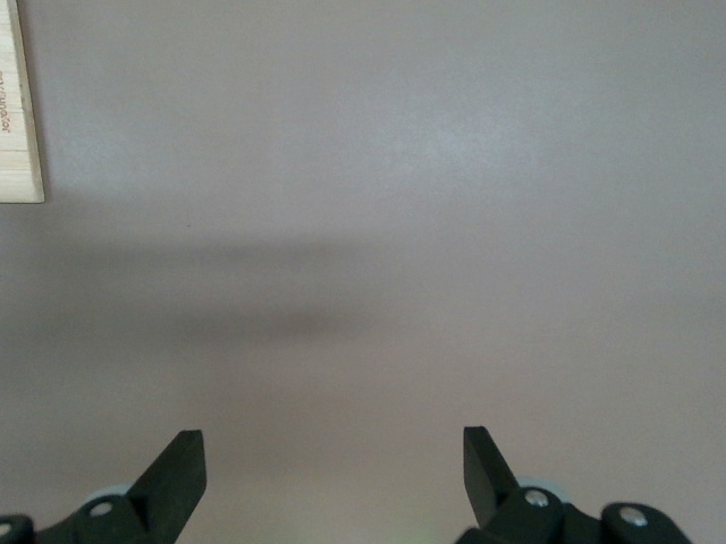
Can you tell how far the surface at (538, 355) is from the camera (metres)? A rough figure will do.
0.59 m
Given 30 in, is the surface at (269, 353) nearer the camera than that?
Yes
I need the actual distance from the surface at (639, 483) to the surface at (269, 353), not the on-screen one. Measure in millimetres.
558 mm
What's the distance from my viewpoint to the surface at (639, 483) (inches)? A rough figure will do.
25 in
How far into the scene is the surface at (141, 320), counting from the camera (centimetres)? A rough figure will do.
59 cm
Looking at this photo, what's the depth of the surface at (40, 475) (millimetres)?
646 mm
